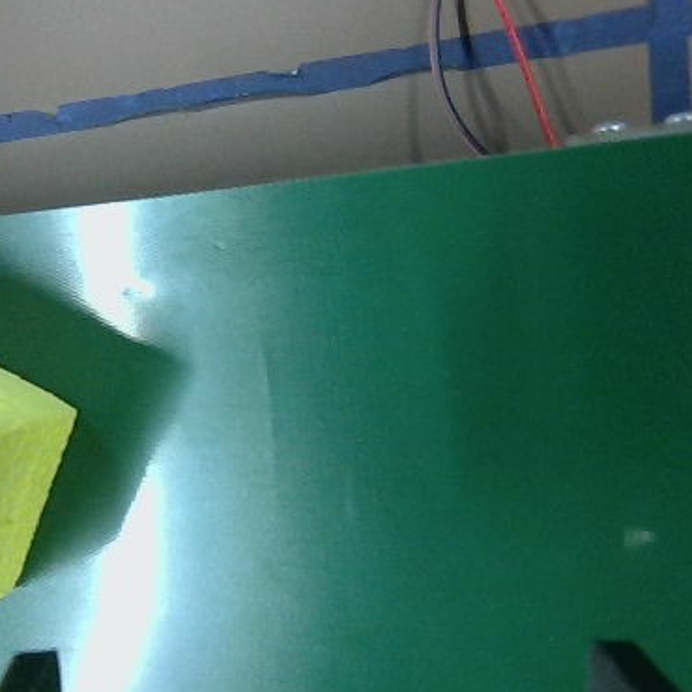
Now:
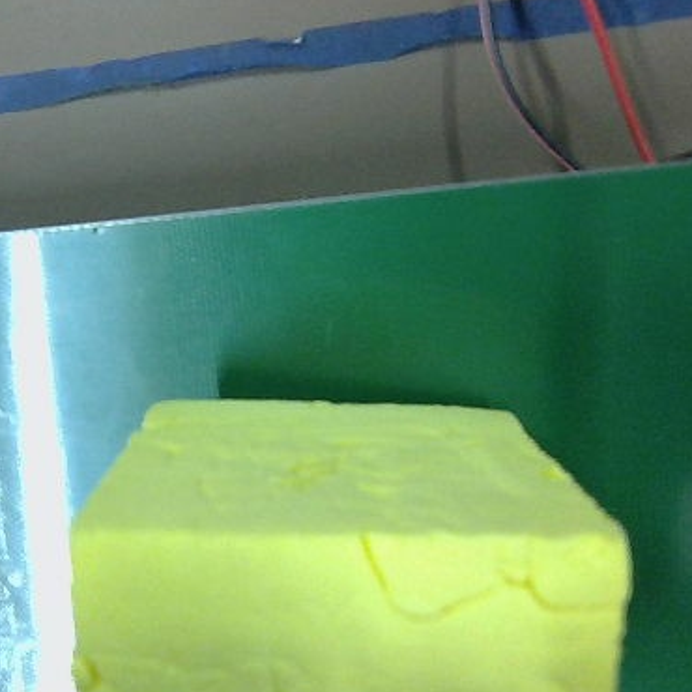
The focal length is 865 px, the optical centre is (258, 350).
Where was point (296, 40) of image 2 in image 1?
[293, 71]
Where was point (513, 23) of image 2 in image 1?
[463, 55]
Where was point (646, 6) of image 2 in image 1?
[568, 40]
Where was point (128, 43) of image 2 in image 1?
[165, 76]
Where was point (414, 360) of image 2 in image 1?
[339, 306]
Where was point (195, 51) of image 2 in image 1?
[216, 81]
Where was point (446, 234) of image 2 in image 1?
[361, 210]
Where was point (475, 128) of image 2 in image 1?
[433, 140]
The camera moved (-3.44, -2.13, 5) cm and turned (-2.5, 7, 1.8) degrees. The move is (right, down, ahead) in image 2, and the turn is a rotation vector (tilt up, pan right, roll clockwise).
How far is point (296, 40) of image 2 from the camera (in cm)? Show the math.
In image 1: (293, 71)
Lens distortion: small
Without the rotation = (293, 71) rotated by (2.5, -7, -1.8) degrees = (177, 28)
Parallax in x = 177 - 296 = -119 px
Pixels from centre = 177 - 258 = -81 px
Depth = (focal length * move right - pixels from centre * move ahead) / parallax = (865 * (-3.44) - (-81) * 5) / (-119) = (-2975.6 - (-405)) / (-119) = -2570.6 / (-119) = 21.6 cm
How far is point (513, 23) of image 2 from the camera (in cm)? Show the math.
In image 1: (463, 55)
Lens distortion: small
Without the rotation = (463, 55) rotated by (2.5, -7, -1.8) degrees = (347, 14)
Parallax in x = 347 - 513 = -166 px
Pixels from centre = 347 - 258 = 89 px
Depth = (focal length * move right - pixels from centre * move ahead) / parallax = (865 * (-3.44) - 89 * 5) / (-166) = (-2975.6 - 445) / (-166) = -3420.6 / (-166) = 20.6 cm
